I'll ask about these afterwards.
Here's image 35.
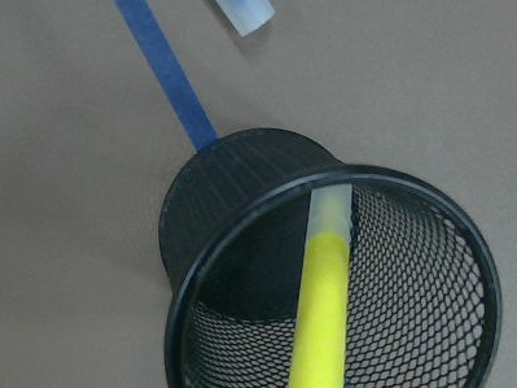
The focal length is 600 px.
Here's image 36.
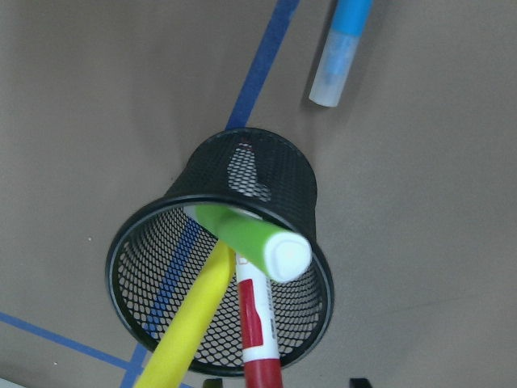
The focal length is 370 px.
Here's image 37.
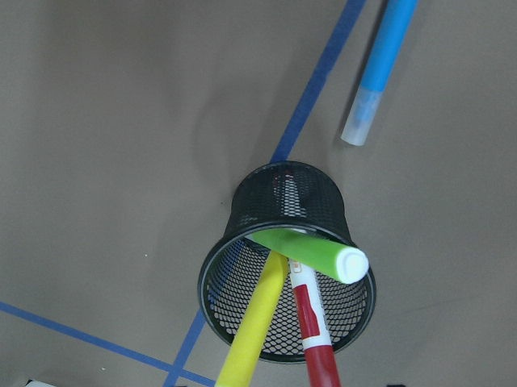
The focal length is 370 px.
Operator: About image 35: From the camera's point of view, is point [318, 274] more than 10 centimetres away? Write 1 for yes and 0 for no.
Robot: 1
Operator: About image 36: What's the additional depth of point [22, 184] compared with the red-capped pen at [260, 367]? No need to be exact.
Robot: Looks like 11 centimetres.
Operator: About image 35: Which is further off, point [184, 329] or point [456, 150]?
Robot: point [456, 150]
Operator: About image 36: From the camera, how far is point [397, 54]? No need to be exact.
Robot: It's about 19 centimetres away.
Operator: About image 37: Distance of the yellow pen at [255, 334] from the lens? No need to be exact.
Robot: Somewhere near 19 centimetres.
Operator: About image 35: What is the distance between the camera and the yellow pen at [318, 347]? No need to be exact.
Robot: Looks like 16 centimetres.
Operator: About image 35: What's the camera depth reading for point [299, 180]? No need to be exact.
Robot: Its depth is about 15 centimetres.
